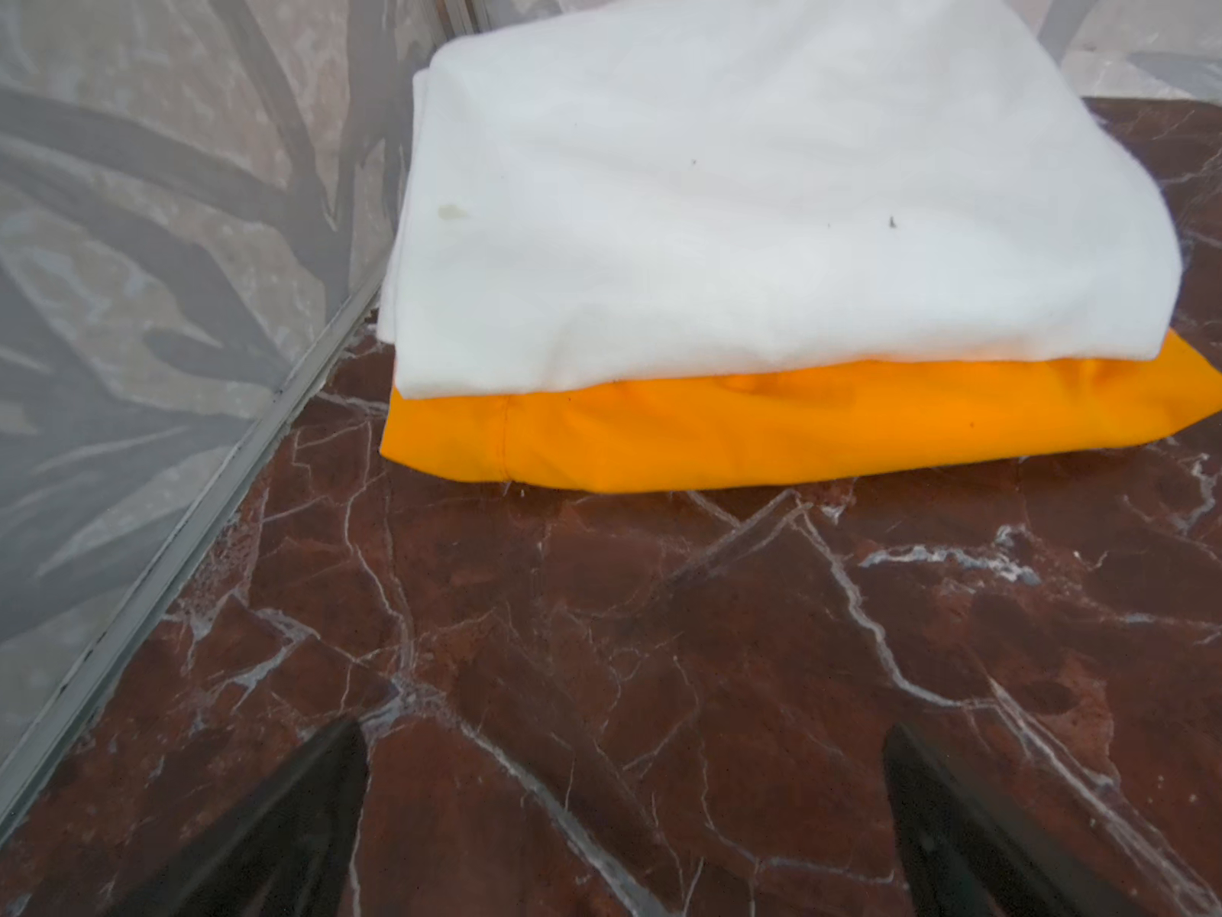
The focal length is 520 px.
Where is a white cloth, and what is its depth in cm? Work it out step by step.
Position in the image: (711, 186)
Edge pixels: (404, 205), (1138, 165)
Apparent span = √((1138 − 404)² + (205 − 165)²) = 735 px
Real span ≈ 24.3 cm
Depth = focal length × real span ÷ apparent span = 520 × 24.3 ÷ 735 = 17.2 cm
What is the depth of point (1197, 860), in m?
0.131
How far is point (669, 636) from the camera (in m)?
0.172
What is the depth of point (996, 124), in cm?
17.6
